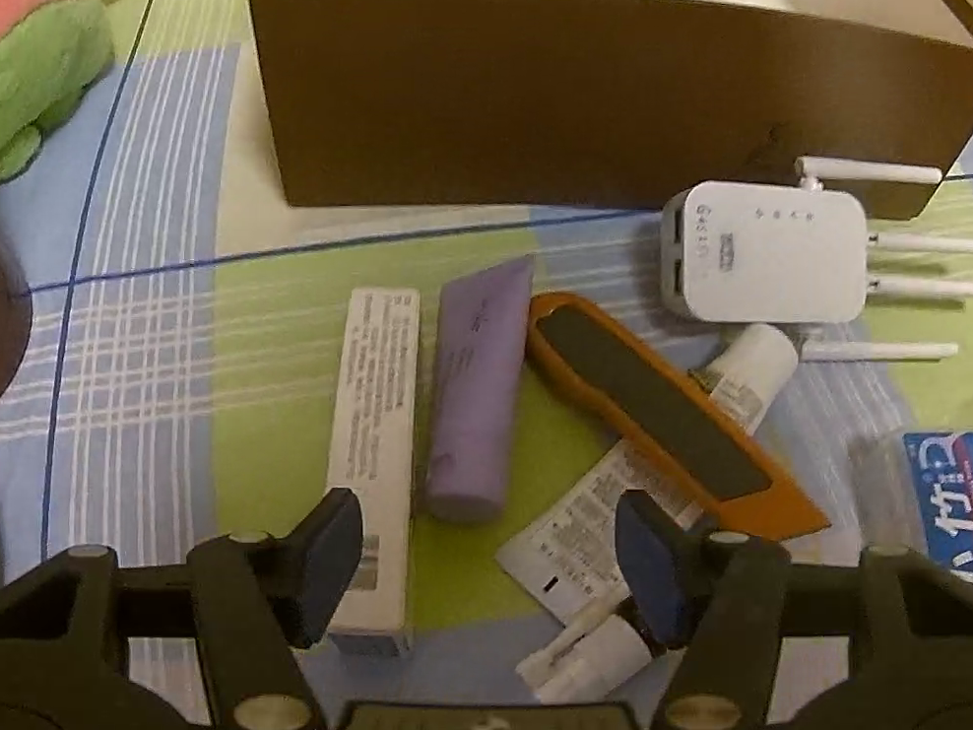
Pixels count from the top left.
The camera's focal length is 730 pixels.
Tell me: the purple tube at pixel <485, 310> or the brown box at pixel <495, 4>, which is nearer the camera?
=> the brown box
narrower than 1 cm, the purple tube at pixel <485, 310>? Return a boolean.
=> false
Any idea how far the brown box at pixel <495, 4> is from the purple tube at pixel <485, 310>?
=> approximately 0.117 m
